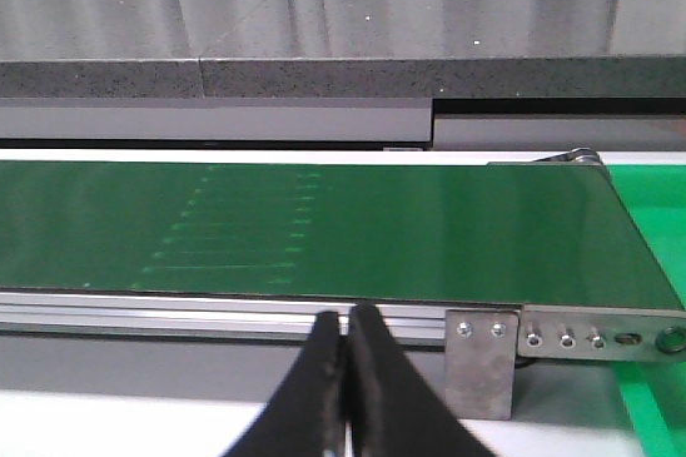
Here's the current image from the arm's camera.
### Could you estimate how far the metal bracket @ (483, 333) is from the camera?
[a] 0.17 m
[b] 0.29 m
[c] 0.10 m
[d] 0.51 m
b

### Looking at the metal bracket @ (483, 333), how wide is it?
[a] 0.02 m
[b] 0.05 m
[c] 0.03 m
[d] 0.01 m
c

